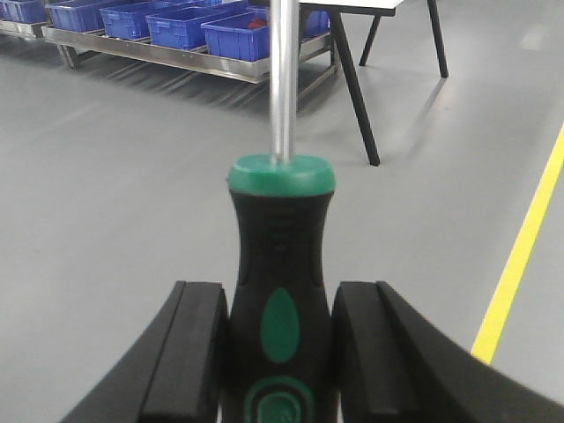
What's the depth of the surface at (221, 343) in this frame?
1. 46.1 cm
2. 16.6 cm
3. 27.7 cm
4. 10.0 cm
4. 10.0 cm
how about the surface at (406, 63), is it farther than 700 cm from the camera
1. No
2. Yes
1. No
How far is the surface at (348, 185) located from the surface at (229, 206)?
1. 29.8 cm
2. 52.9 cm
2. 52.9 cm
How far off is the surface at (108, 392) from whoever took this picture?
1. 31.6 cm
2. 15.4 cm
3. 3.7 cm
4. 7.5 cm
4. 7.5 cm
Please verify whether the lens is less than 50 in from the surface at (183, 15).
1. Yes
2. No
2. No
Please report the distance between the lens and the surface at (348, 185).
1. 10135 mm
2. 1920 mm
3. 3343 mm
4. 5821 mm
2. 1920 mm
